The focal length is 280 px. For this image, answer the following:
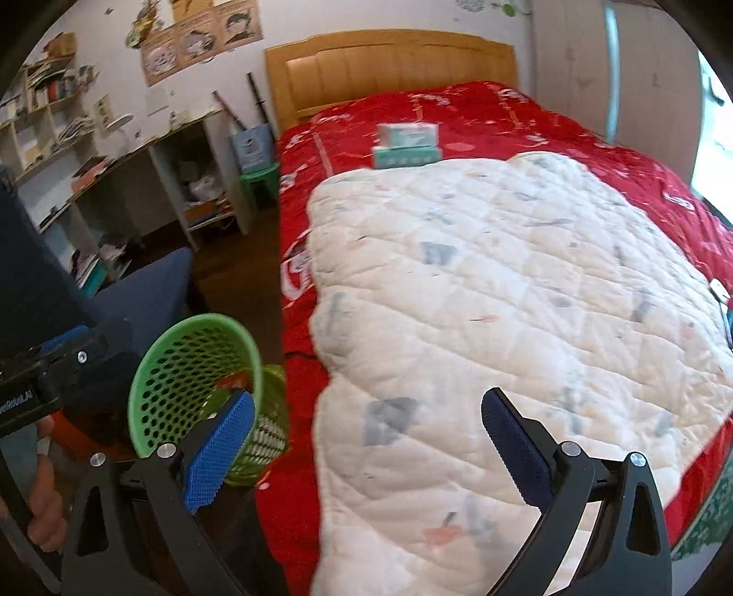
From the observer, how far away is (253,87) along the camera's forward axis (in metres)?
1.260

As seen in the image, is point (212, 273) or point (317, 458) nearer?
point (317, 458)

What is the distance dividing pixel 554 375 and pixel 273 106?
6.371 feet

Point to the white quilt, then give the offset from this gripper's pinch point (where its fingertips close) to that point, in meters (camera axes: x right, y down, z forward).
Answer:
(504, 298), offset (0.139, -0.050, 0.132)

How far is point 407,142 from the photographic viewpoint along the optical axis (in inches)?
21.99

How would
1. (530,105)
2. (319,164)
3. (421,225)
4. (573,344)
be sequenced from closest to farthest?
(573,344), (421,225), (319,164), (530,105)

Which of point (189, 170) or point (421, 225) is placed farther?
point (189, 170)

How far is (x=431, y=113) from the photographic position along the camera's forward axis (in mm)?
1114

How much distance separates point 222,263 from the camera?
1.370 meters

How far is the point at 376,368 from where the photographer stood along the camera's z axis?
0.227 metres

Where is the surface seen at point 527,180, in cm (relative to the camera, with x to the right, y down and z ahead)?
(35.0, -28.4, 48.9)

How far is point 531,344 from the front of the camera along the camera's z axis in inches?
8.51

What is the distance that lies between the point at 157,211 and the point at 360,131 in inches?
69.27

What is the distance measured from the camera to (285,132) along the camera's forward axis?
1.381 m

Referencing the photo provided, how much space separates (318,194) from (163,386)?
1.608ft

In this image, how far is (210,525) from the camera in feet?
1.845

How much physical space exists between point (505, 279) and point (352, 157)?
1.867 feet

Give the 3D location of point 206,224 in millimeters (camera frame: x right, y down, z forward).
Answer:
(-924, -512, 1400)
